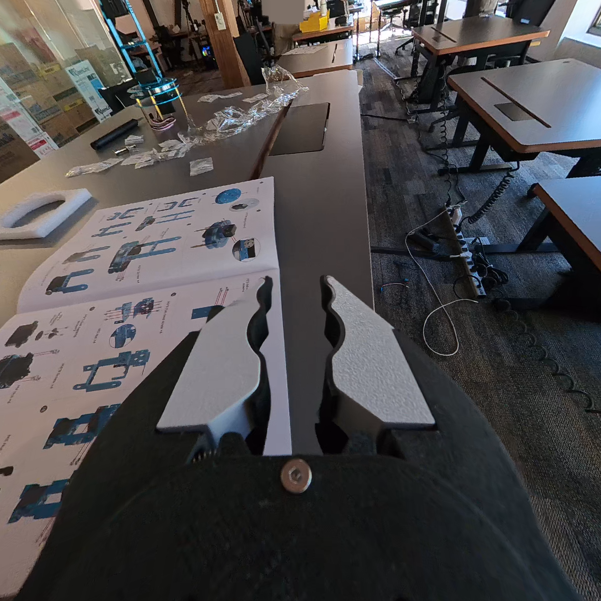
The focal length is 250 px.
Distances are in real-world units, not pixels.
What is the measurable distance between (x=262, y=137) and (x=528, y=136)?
1.302 meters

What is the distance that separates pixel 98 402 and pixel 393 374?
0.733 feet

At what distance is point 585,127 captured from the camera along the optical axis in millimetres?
1092

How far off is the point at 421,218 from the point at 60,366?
2129 millimetres

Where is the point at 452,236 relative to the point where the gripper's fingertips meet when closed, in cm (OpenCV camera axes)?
(104.2, -42.2, 157.0)

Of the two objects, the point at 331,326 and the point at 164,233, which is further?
the point at 164,233

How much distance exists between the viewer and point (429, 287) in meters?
1.498

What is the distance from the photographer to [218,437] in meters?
0.064

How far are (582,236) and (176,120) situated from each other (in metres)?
1.197

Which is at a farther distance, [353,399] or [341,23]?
[341,23]

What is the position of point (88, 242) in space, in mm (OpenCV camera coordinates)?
(-275, -75, 327)

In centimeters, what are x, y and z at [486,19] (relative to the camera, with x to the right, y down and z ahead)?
(174.1, -263.3, 236.3)

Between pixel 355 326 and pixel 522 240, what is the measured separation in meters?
1.930

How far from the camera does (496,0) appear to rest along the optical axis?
3.028 metres

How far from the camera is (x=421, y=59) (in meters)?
4.403

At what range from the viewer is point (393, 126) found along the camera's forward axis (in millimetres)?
3023

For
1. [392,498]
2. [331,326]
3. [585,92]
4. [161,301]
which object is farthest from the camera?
[585,92]

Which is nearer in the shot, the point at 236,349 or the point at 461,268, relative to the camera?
the point at 236,349

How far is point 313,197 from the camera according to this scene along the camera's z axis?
0.332 m

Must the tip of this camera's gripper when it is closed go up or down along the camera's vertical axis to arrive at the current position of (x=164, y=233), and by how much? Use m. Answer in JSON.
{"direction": "up", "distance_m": 0.069}

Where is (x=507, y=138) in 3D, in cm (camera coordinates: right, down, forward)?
(95.7, -74.8, 116.7)

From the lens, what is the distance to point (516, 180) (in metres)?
1.970

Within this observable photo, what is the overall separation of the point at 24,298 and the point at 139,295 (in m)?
0.133

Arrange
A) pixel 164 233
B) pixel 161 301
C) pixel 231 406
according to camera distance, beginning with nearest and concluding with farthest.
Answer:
pixel 231 406 → pixel 161 301 → pixel 164 233

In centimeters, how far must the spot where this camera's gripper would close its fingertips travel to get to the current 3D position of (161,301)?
16.4

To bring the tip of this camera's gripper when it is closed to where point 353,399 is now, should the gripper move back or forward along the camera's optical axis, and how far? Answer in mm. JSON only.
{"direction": "back", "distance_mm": 84}

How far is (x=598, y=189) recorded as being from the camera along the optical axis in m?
0.858
